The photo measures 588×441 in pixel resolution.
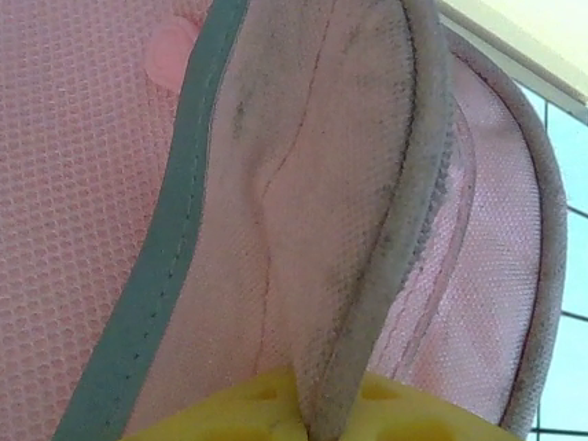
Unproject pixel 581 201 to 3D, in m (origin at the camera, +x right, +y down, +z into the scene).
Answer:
(0.283, -0.019, 0.529)

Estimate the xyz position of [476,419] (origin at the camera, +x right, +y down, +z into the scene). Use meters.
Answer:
(0.025, 0.027, 0.074)

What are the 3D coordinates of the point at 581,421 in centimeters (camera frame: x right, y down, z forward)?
(25.5, 17.8, 48.2)

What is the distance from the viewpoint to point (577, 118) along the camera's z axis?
0.558 metres

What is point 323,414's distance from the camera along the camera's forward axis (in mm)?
75

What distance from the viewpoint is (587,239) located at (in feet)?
1.719

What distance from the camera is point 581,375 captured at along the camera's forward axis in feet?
1.613

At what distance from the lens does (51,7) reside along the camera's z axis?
0.143 metres

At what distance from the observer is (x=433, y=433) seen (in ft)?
0.236

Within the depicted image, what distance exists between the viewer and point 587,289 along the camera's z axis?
0.513m

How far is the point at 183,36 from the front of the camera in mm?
151

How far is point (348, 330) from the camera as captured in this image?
7.4cm

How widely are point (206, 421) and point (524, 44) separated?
51.8 centimetres
